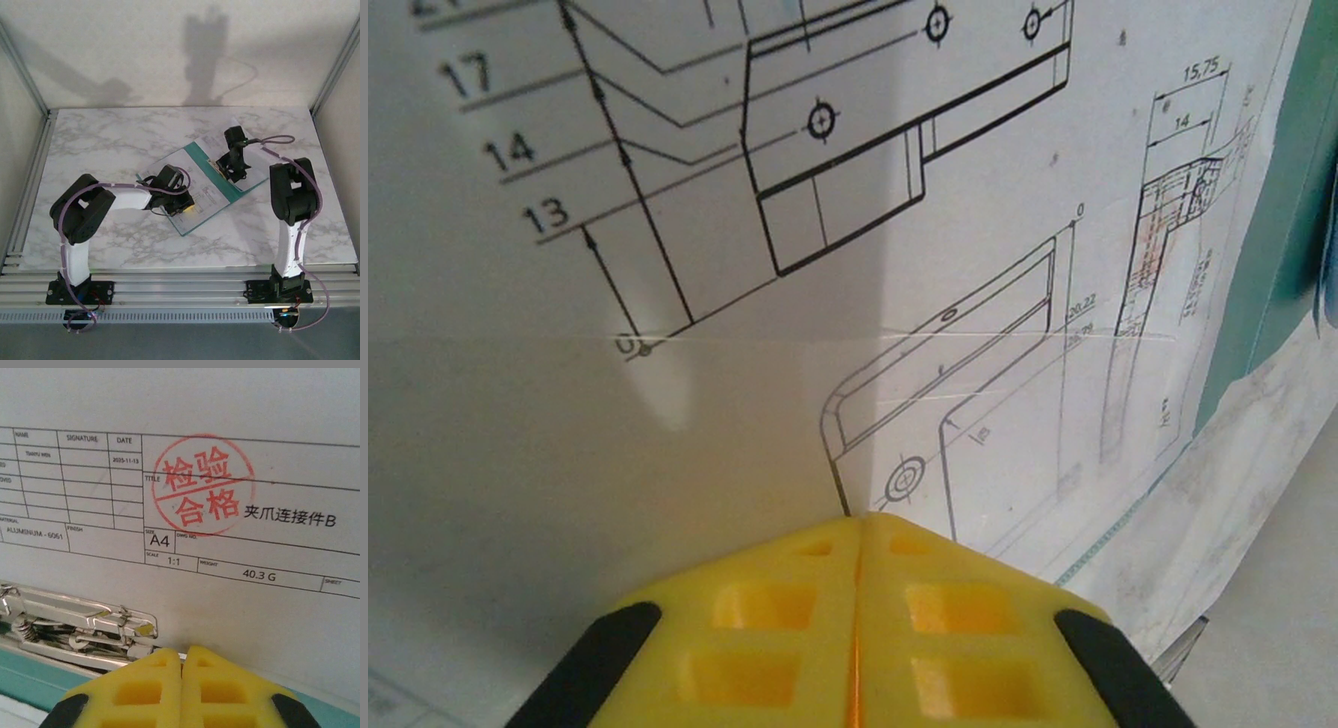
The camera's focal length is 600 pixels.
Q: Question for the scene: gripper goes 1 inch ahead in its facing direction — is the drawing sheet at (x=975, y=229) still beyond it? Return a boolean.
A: false
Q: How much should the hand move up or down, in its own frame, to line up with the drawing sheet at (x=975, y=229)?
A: up by 1.9 inches
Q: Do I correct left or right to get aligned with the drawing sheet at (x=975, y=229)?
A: right
